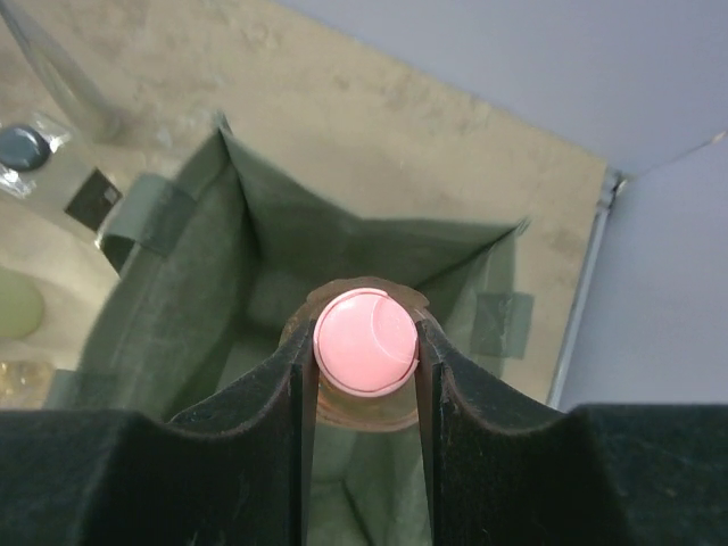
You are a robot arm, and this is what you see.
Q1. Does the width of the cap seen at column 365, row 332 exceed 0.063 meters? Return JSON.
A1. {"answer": false}

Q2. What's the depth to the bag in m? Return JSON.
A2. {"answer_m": 0.321}

